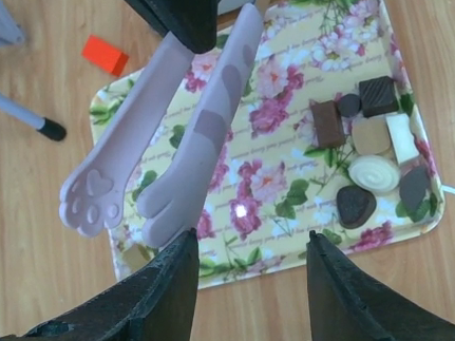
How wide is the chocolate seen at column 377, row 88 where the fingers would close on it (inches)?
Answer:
1.0 inches
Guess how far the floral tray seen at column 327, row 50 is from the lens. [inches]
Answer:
14.8 inches
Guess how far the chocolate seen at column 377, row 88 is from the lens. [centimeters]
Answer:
34.2 centimeters
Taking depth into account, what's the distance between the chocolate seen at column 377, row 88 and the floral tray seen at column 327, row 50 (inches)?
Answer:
2.4 inches
